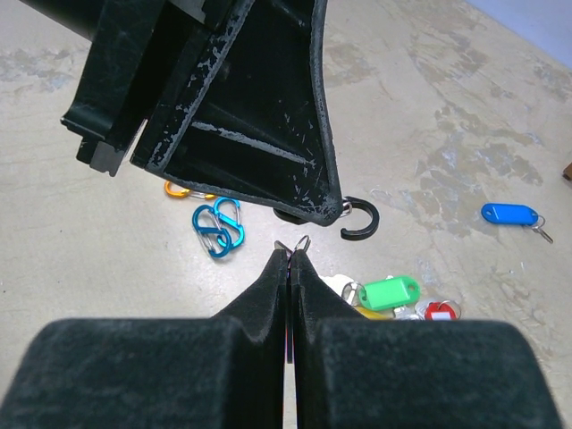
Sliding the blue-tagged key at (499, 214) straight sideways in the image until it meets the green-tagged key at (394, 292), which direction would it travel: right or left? Left
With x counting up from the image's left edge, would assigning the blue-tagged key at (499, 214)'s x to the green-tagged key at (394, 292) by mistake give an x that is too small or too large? Too large
